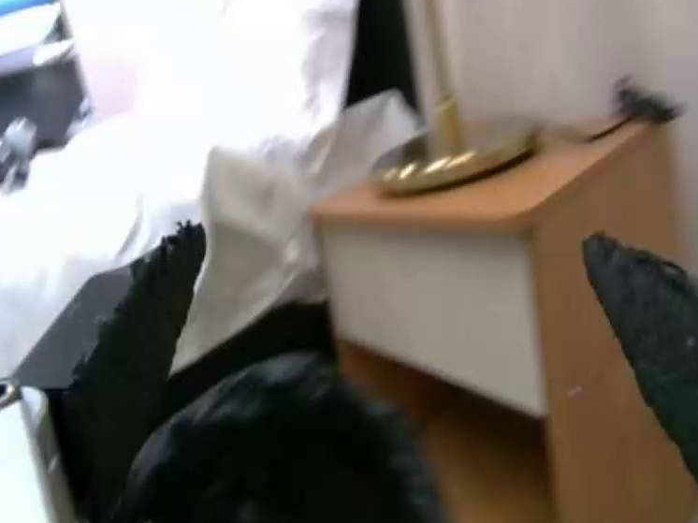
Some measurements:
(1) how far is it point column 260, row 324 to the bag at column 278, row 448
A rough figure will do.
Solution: 41 centimeters.
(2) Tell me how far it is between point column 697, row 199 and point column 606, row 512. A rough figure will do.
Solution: 37 centimeters.
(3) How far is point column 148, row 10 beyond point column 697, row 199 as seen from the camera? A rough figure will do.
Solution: 89 centimeters.
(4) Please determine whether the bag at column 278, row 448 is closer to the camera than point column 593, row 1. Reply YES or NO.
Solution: YES.
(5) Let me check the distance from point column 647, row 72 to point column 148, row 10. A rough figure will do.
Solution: 149 centimeters.
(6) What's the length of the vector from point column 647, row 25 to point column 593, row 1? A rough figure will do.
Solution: 8 centimeters.
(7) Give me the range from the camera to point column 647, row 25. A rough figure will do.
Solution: 64 centimeters.
